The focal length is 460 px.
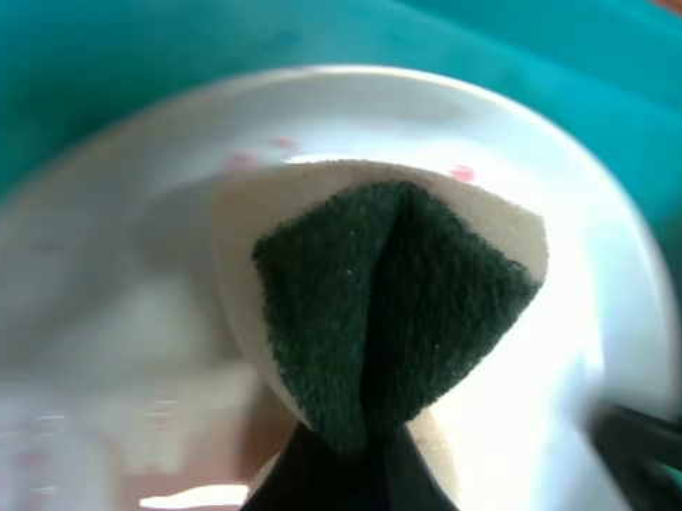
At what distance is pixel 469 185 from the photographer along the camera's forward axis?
127 millimetres

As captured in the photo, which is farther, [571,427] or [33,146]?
[571,427]

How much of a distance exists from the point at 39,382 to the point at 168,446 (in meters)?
0.033

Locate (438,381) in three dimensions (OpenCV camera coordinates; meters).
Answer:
(0.015, 0.019, 0.069)

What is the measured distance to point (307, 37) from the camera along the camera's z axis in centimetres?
10.5

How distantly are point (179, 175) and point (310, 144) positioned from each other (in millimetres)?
31

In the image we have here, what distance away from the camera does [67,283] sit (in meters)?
0.099

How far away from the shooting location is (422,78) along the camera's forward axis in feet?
0.375

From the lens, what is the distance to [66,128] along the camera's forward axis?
9.6cm

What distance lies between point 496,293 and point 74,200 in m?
0.085

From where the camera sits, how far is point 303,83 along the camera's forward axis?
107mm

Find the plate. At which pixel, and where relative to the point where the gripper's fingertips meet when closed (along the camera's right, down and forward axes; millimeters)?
[590,268], offset (76, -30, 46)

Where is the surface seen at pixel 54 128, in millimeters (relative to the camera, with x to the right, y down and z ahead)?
(-59, -26, 95)

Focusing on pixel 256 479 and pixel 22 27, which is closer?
pixel 22 27

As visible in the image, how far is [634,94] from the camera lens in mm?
132

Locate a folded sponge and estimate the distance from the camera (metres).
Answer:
(384, 305), 0.070 metres

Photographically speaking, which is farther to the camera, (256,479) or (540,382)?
(540,382)

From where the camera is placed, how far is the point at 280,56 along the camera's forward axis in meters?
0.104
